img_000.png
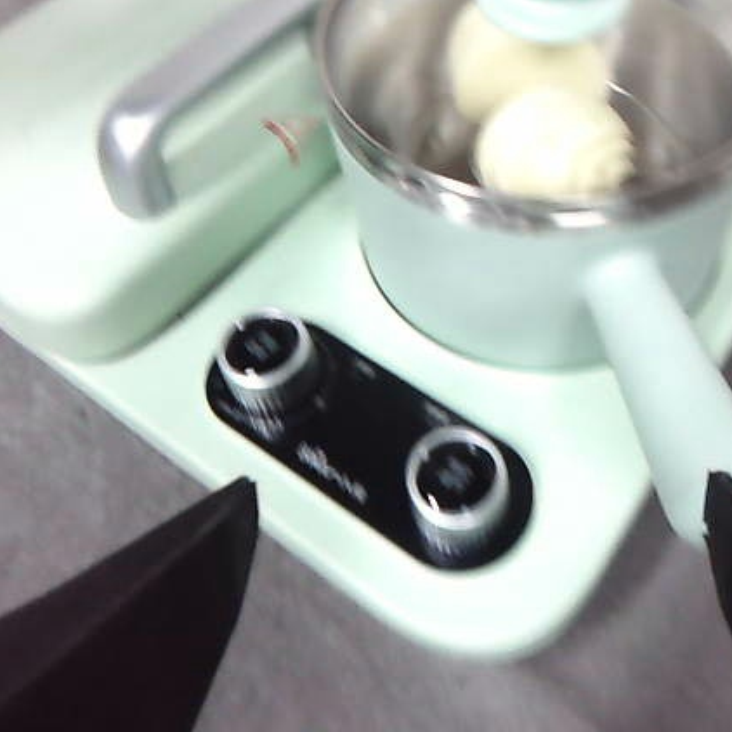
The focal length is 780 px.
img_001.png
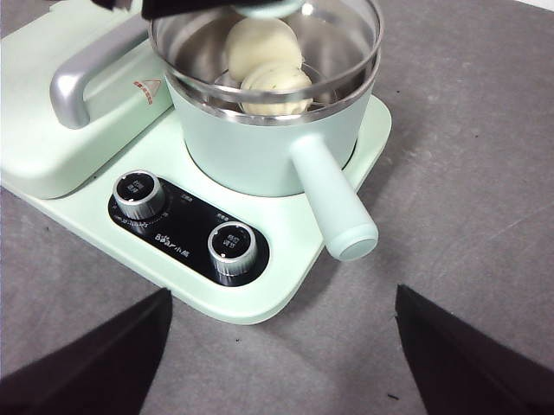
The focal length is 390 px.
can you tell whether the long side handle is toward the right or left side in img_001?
left
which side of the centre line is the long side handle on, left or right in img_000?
right
